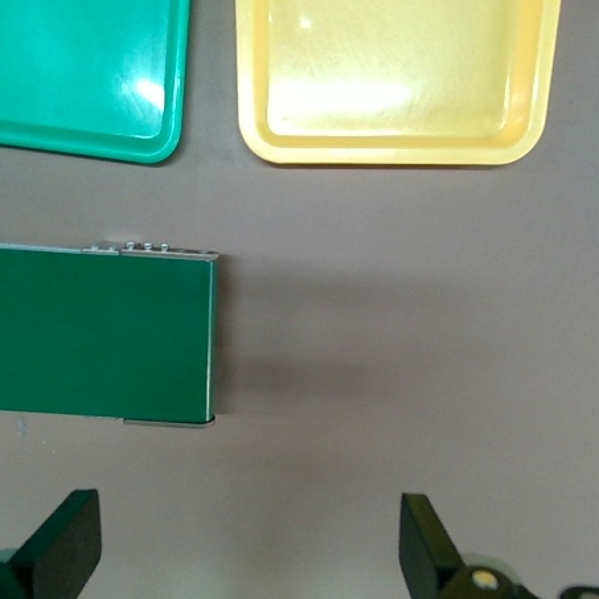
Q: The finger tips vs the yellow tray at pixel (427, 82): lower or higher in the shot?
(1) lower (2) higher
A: (1) lower
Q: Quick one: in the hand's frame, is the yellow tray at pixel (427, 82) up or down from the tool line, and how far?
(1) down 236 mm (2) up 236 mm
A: (2) up 236 mm
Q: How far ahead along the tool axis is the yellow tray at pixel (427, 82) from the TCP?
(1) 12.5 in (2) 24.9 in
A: (1) 12.5 in
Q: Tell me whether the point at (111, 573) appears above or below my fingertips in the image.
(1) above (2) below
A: (2) below
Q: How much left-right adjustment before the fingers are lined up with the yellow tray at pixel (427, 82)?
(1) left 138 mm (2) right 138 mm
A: (2) right 138 mm
